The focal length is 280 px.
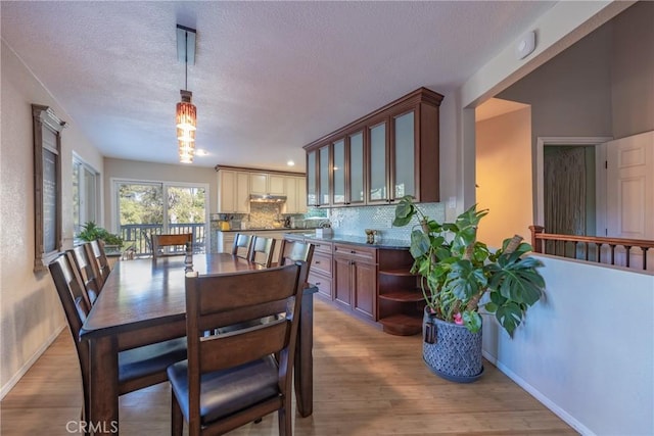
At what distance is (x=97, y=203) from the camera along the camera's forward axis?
488cm

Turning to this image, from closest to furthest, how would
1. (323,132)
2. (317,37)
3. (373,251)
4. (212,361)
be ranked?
(212,361) < (317,37) < (373,251) < (323,132)

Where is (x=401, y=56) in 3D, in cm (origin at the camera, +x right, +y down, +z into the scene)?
(55, -120, 205)

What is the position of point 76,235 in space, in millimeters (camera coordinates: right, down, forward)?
(-3313, 229, 3666)

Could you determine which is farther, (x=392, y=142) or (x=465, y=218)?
(x=392, y=142)

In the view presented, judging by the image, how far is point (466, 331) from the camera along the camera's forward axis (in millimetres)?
1896

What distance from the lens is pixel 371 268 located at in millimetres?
2857

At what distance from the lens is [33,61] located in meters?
2.04

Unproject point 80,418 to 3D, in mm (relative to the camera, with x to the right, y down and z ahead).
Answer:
(-1367, 1109, 1537)

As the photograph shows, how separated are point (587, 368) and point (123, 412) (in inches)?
101

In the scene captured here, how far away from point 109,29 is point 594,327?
3209 mm

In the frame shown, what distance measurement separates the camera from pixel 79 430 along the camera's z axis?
148 cm

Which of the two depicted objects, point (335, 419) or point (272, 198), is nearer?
point (335, 419)

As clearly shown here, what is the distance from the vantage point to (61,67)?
84.2 inches

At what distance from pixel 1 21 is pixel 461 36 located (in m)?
2.80

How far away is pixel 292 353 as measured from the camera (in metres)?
1.12

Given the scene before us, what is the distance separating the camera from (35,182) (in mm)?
2215

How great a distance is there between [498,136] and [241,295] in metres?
3.93

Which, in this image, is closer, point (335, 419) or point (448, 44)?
point (335, 419)

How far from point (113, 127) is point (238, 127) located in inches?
62.8

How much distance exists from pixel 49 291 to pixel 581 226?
599 centimetres

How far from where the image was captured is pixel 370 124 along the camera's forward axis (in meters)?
3.28

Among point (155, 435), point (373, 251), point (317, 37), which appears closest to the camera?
point (155, 435)
